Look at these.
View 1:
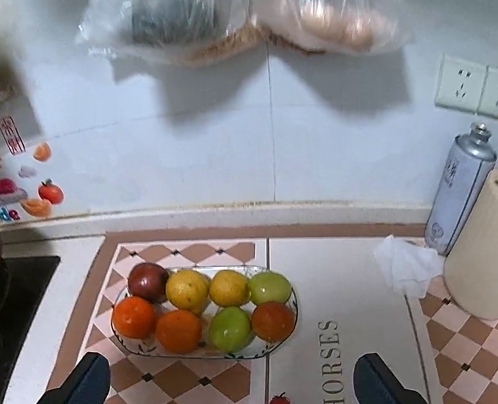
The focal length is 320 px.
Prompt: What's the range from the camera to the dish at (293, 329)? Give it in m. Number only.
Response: 0.429

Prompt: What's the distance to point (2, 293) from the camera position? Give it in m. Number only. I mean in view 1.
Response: 0.437

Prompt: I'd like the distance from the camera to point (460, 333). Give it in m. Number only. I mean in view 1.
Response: 0.395

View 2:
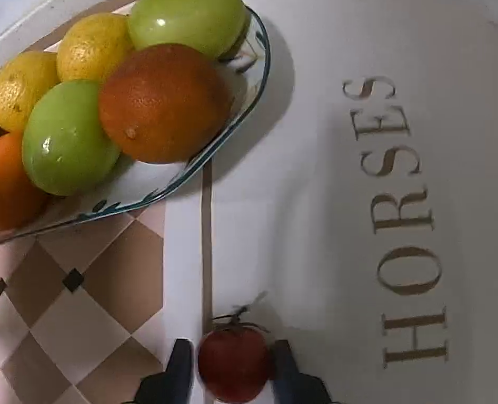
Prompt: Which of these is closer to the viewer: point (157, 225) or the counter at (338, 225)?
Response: counter at (338, 225)

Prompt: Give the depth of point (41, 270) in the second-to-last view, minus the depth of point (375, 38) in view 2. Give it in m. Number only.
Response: 0.384

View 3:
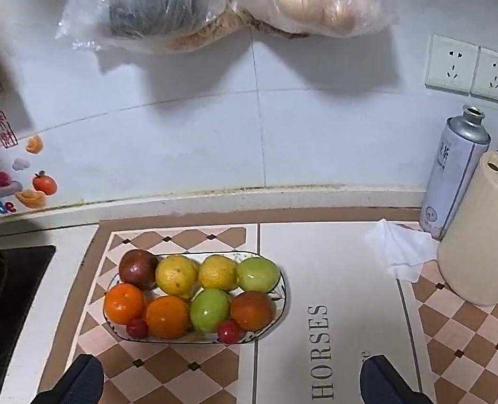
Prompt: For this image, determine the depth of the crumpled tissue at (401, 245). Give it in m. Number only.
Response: 0.498

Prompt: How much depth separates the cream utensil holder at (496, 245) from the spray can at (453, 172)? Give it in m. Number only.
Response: 0.091

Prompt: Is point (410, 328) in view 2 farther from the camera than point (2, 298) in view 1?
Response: No.

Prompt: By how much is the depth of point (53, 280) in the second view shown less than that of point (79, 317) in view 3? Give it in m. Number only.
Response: 0.291

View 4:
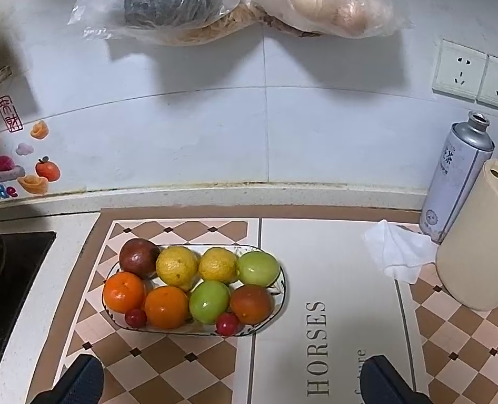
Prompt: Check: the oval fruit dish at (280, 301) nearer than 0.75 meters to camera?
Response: Yes.

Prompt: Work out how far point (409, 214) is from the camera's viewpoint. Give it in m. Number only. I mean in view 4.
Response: 0.581

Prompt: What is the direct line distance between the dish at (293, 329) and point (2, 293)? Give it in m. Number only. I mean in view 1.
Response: 0.501

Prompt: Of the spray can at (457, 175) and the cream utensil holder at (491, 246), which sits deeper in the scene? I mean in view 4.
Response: spray can

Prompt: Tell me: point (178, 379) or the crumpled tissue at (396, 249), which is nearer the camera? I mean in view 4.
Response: point (178, 379)

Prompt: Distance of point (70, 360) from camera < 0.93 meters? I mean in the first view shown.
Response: Yes.

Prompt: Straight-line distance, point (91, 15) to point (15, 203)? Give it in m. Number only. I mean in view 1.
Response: 0.510

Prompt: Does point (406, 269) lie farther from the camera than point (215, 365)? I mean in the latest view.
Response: Yes.

